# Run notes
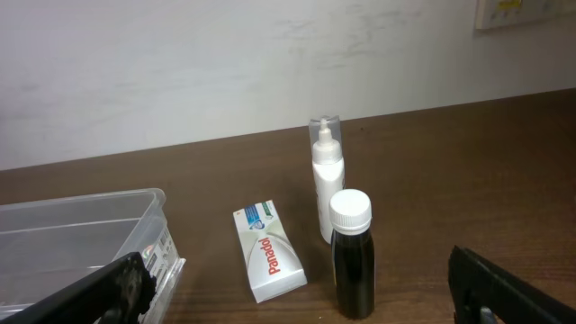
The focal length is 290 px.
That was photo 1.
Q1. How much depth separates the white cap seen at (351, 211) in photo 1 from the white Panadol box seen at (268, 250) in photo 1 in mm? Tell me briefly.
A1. Around 95 mm, I think.

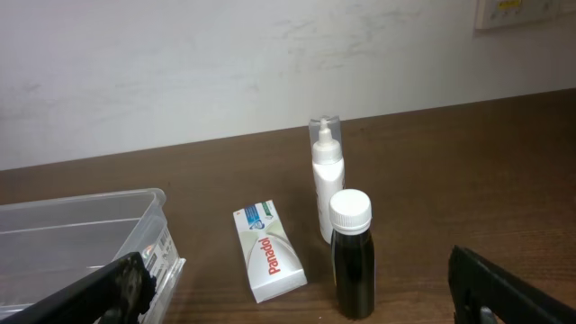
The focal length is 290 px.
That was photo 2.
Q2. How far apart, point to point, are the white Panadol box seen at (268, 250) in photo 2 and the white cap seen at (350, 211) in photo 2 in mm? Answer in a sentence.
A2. It comes to 128 mm.

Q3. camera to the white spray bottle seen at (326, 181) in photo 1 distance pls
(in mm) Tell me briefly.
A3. About 278 mm.

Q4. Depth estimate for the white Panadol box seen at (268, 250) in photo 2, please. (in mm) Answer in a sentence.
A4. Its depth is about 299 mm.

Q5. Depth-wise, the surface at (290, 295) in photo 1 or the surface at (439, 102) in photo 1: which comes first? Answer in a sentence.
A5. Pretty sure it's the surface at (290, 295) in photo 1.

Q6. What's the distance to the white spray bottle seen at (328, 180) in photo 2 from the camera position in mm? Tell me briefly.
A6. Roughly 277 mm from the viewpoint.

